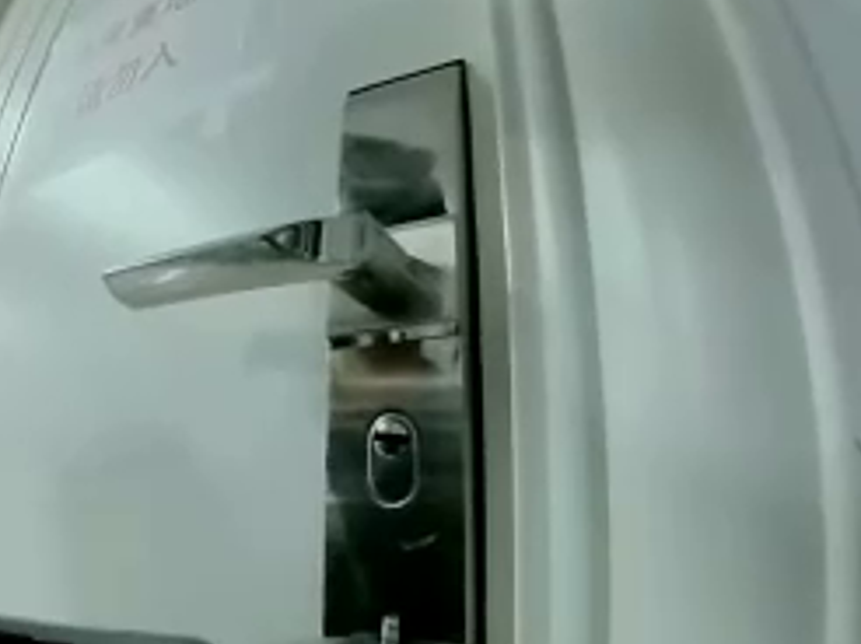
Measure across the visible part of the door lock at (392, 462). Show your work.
True span ≈ 4.0 cm
Endpoints: (392, 411), (392, 509)
Span in the image = 509 - 411 = 98 px
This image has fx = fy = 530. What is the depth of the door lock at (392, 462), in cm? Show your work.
Distance = focal length * true span / span in the image = 530 * 4.0 / 98 = 21.6 cm
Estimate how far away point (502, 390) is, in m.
0.209
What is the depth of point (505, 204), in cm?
22.5
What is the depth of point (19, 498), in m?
0.335
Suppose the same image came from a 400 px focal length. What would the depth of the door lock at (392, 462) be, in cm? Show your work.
Distance = focal length * true span / span in the image = 400 * 4.0 / 98 = 16.3 cm
